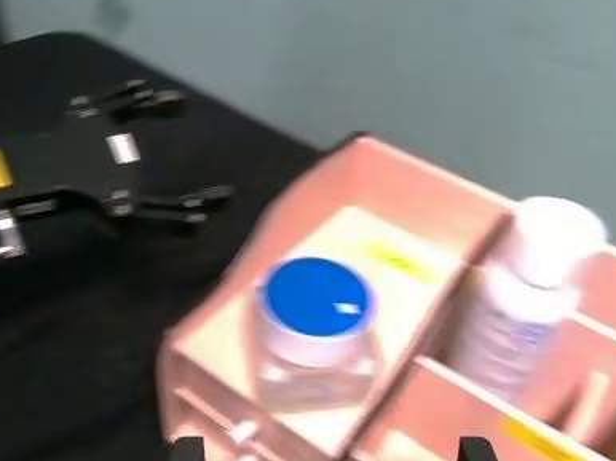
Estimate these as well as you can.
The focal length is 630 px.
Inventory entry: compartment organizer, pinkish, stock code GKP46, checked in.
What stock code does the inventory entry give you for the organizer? GKP46
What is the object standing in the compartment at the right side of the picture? It is a white bottle with a white cap.
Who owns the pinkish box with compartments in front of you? Can't tell from the photo.
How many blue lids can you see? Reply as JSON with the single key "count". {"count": 1}
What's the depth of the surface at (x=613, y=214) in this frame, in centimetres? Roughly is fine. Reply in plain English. The photo places the surface at (x=613, y=214) at a depth of 50 centimetres.
